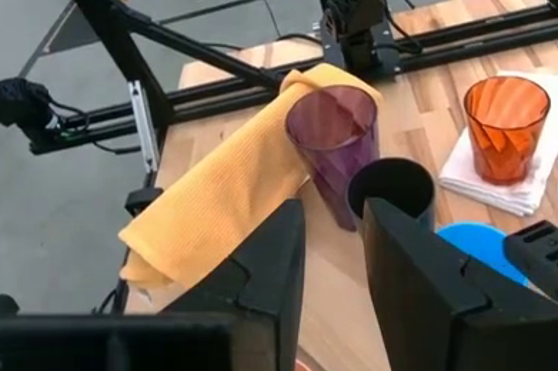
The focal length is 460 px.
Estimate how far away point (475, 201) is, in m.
0.576
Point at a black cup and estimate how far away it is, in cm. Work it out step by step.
Pixel: (393, 179)
Edges: (348, 184), (433, 197)
Apparent span = sqrt((433 - 348)^2 + (197 - 184)^2) = 86 px
True span: about 7.7 cm
Depth = focal length * true span / apparent span = 460 * 7.7 / 86 = 41.2 cm
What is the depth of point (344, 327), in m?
0.464
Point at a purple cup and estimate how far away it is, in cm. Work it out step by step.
Pixel: (333, 114)
Edges: (310, 173), (375, 138)
Apparent span = sqrt((375 - 310)^2 + (173 - 138)^2) = 74 px
True span: about 7.7 cm
Depth = focal length * true span / apparent span = 460 * 7.7 / 74 = 47.9 cm
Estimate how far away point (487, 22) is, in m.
0.801
